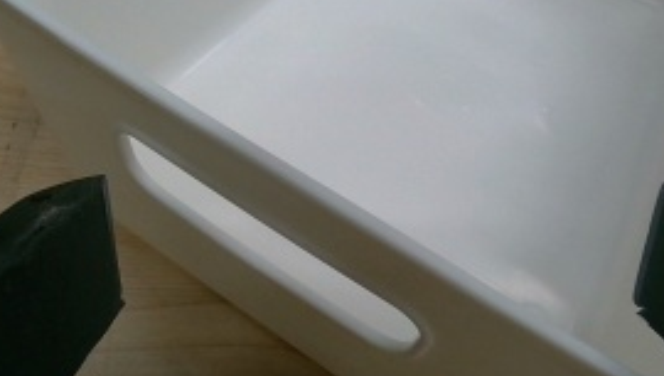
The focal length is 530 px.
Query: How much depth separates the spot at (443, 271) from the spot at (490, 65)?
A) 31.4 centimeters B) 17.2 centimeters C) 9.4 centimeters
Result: B
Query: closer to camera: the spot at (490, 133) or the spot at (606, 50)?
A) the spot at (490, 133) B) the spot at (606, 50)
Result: A
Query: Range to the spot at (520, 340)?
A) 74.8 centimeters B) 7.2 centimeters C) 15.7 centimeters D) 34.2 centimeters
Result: B
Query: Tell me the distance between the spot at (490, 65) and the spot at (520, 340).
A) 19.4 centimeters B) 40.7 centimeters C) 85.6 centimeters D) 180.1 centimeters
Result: A
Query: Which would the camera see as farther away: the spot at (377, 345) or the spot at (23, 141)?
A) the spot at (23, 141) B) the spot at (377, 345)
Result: A
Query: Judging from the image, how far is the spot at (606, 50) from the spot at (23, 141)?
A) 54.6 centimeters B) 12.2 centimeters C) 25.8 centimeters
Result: C
